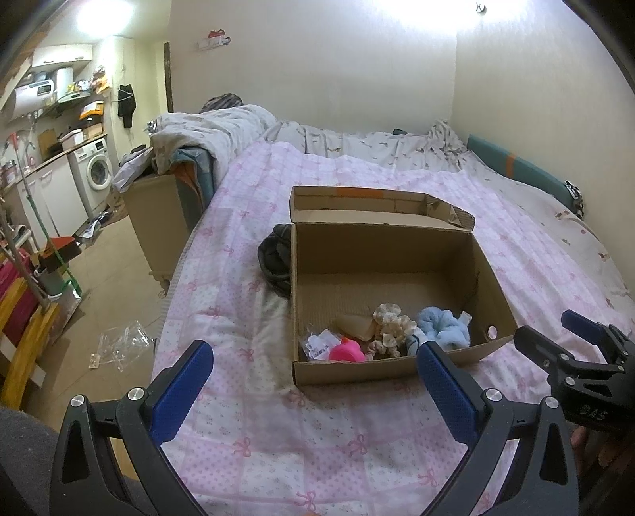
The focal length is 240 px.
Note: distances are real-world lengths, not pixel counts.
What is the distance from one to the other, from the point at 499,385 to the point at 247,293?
40.5 cm

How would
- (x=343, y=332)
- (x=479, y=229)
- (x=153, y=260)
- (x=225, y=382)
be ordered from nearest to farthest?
(x=225, y=382) < (x=343, y=332) < (x=479, y=229) < (x=153, y=260)

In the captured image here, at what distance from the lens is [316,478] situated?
0.178 metres

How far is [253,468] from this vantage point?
183 mm

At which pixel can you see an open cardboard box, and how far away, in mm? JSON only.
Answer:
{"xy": [397, 254], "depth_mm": 357}

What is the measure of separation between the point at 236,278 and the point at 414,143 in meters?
1.404

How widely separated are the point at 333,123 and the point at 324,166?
0.879m

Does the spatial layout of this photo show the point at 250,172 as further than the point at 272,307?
Yes

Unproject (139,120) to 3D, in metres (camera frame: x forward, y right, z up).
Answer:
(2.111, -2.270, 1.942)

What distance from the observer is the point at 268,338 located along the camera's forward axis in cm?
32.0

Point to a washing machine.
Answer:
[97,174]

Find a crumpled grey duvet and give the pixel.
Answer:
(214, 131)

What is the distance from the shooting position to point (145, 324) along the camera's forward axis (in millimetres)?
873

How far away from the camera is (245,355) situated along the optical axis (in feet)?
0.958

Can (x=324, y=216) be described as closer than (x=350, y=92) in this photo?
Yes

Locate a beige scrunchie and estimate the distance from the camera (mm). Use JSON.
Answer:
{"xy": [390, 322], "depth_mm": 296}

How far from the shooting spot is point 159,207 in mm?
714

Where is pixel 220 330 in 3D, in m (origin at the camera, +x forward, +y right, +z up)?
(0.318, -0.133, -0.085)

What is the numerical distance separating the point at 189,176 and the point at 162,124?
1.124 ft

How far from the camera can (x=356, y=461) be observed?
7.67 inches

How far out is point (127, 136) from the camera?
2000 millimetres

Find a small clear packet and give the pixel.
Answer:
(317, 340)

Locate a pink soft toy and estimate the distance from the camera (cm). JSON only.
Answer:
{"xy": [347, 350], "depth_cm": 26.5}
